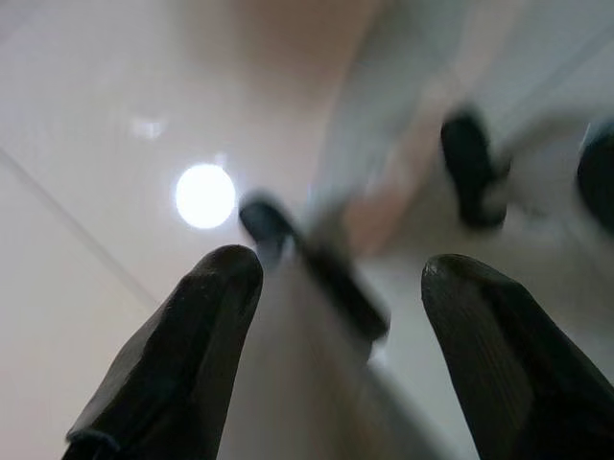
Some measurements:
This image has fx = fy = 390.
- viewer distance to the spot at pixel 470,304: 3.1 in
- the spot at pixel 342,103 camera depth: 22.2 in
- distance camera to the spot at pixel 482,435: 3.0 in
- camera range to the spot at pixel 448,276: 3.6 in
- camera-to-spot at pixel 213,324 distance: 2.6 in
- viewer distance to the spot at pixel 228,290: 3.0 in
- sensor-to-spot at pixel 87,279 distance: 23.5 in
